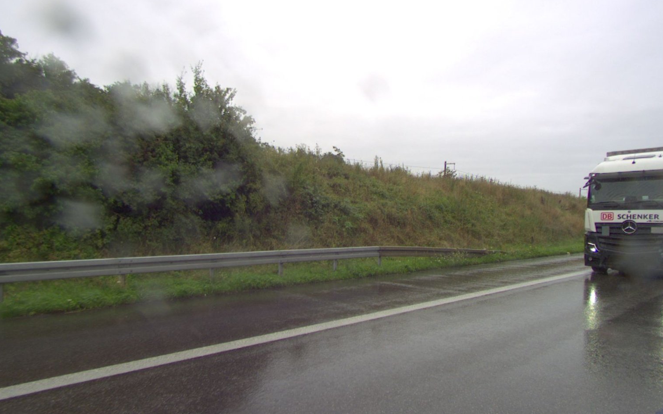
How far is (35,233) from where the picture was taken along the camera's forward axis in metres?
9.79

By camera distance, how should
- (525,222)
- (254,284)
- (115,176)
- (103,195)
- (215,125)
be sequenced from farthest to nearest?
(525,222) → (215,125) → (115,176) → (103,195) → (254,284)

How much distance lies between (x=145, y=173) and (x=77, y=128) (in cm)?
212

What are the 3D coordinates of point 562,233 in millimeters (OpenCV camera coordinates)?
(16851, 1891, 33481)

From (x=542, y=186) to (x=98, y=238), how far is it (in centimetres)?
4445

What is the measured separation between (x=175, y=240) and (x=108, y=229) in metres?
2.16

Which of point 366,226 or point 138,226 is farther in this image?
point 366,226

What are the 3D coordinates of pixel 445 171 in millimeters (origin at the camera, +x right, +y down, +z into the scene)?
(8918, -2681, 35210)

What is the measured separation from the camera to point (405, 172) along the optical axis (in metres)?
29.0

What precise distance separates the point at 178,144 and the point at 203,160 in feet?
3.00

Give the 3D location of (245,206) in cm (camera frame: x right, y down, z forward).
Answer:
(-280, -1, 1400)

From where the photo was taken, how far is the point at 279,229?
52.2ft

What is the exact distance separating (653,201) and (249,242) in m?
12.0

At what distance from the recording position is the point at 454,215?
25953mm

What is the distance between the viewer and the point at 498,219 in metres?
29.8

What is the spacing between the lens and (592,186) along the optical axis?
14.7 meters

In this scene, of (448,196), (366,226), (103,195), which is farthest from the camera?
(448,196)

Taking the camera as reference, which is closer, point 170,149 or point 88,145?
point 88,145

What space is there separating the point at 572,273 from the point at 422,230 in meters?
7.77

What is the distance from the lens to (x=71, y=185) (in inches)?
396

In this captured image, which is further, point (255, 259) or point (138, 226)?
point (138, 226)

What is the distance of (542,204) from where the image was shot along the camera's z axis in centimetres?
3742

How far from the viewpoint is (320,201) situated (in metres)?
18.3
